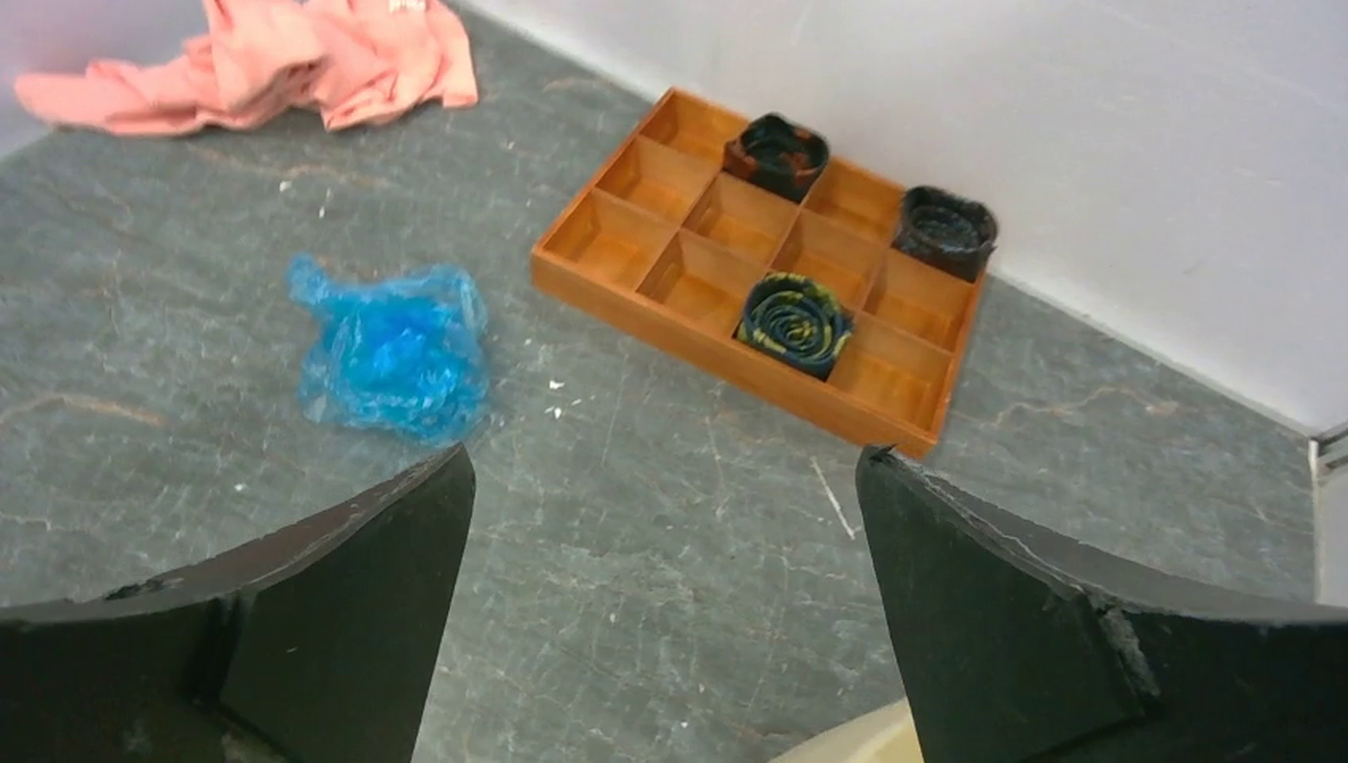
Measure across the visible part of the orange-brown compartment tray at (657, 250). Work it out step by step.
True size: about 34.4 cm
Opposite edges: (594, 177), (962, 355)
Size in the image = sqrt((962 - 594)^2 + (355 - 177)^2) = 409 px
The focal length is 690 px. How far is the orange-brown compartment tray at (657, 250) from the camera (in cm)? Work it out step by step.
Depth = focal length * true size / size in the image = 690 * 34.4 / 409 = 58.0 cm
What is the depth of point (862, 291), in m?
0.595
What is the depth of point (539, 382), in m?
0.538
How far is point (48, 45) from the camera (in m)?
0.625
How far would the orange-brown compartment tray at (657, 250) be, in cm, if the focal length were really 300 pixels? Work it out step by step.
Depth = focal length * true size / size in the image = 300 * 34.4 / 409 = 25.2 cm
